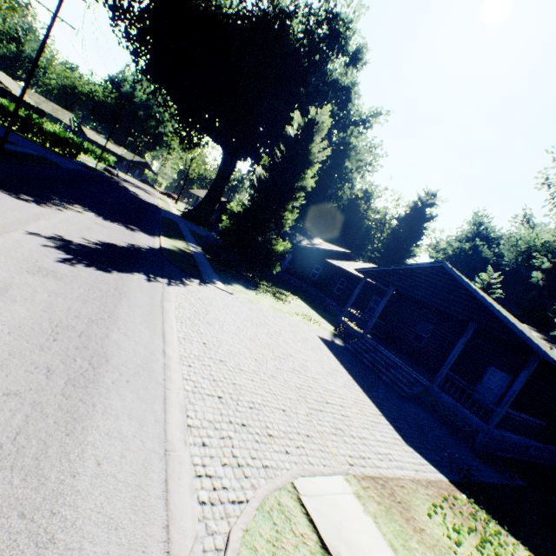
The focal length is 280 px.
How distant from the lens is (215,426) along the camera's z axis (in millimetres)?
4852

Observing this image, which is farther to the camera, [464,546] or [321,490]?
[464,546]

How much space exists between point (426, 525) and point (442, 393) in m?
8.45

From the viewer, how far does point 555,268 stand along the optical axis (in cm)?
2084

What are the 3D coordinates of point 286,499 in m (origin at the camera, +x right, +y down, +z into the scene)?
(0.12, 3.29, 4.12)

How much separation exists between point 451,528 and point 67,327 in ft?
28.4

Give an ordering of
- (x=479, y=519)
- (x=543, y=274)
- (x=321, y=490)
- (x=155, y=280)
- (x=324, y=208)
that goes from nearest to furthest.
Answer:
(x=321, y=490), (x=479, y=519), (x=155, y=280), (x=543, y=274), (x=324, y=208)

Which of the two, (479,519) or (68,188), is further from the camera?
(68,188)

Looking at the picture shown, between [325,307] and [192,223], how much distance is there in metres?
25.1

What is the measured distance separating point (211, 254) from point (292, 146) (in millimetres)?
10350

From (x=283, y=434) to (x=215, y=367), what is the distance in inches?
86.9

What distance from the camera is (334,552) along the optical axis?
3.74 m

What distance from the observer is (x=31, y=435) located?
3242mm

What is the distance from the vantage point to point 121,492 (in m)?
3.17

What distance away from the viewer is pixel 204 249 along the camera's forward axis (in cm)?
2402

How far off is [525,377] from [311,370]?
822cm

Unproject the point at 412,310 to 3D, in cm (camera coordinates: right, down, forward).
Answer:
(1009, 245, 2089)

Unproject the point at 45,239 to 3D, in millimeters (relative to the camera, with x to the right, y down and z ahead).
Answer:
(-7275, -1210, 8703)

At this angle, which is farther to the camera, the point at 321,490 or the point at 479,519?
the point at 479,519

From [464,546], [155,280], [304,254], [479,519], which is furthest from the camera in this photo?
[304,254]

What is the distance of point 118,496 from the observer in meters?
3.12

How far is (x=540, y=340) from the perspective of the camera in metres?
16.4

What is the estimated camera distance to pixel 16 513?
8.41 feet
